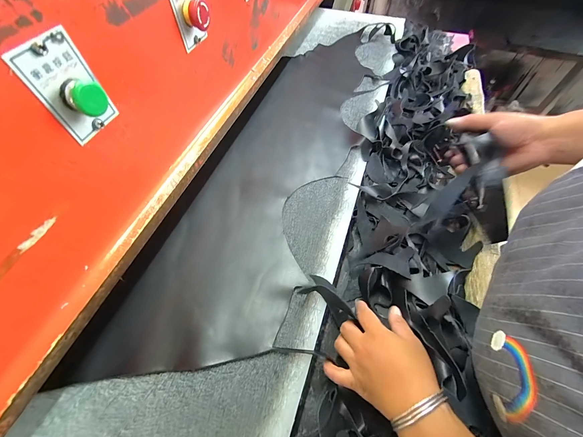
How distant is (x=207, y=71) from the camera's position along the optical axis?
0.44 metres

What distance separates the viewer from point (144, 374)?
32.1 centimetres

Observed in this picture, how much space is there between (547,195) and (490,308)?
0.12 meters

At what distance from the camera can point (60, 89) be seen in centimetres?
23.9

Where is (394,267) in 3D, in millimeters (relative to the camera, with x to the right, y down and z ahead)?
(162, 77, 396)

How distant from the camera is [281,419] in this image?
0.985 feet

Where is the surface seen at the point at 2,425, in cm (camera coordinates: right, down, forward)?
(-28.8, 20.6, 25.3)

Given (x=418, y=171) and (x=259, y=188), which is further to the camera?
(x=418, y=171)

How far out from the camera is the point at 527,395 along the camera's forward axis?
179 mm

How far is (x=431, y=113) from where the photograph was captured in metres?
0.56

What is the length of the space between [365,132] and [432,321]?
0.40 metres

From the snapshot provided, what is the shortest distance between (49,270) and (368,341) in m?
0.37

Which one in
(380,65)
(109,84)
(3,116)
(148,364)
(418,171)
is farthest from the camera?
(380,65)

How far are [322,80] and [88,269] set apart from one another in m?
0.66

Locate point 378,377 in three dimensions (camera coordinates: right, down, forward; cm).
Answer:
(9.4, 17.2, 27.4)

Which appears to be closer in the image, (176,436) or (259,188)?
(176,436)

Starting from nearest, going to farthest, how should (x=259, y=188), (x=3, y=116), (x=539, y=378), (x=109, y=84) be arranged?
(x=539, y=378)
(x=3, y=116)
(x=109, y=84)
(x=259, y=188)

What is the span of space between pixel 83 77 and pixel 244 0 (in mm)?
367

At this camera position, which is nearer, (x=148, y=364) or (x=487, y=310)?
(x=487, y=310)

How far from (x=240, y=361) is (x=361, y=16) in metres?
1.11

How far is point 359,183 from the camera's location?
500 millimetres

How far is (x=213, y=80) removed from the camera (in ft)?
1.53

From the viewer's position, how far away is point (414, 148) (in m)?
0.55
